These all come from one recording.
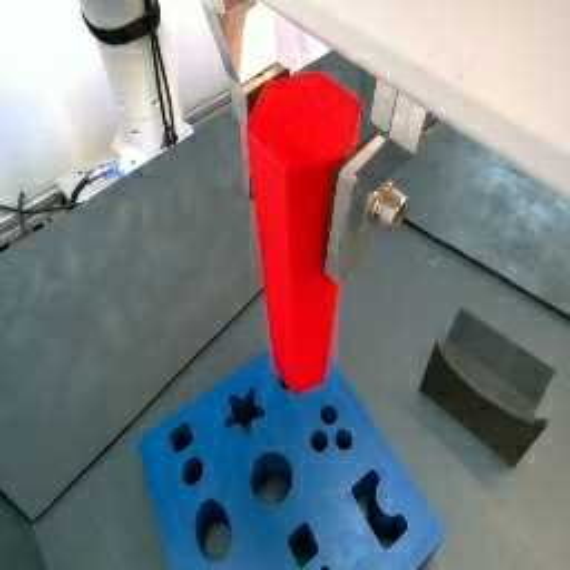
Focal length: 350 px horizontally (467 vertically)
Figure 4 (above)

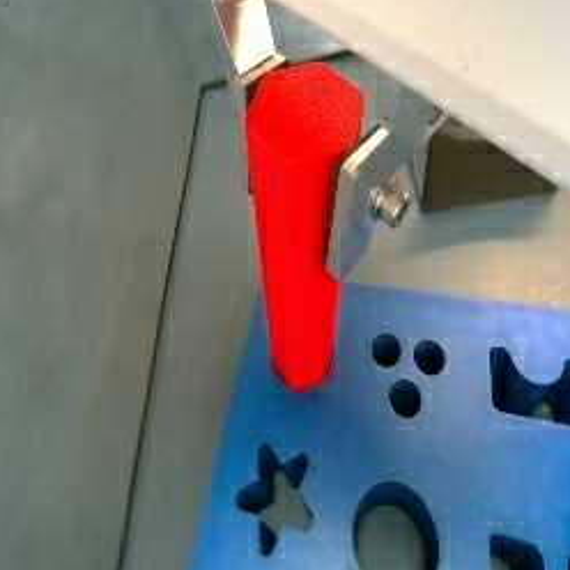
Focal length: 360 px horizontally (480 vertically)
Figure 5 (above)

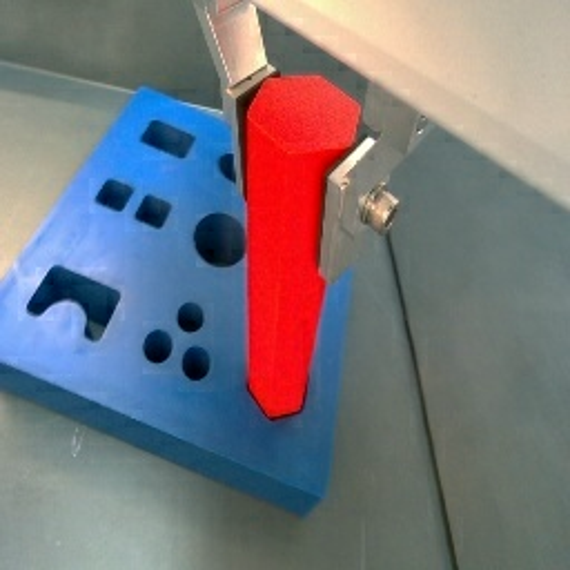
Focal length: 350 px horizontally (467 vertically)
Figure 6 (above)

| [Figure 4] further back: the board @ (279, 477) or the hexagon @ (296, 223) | board |
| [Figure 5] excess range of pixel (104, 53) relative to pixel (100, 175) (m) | 0.057 |
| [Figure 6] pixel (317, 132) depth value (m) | 0.115 |
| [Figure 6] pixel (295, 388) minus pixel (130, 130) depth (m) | -0.110 |
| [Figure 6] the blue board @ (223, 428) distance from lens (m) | 0.212 |
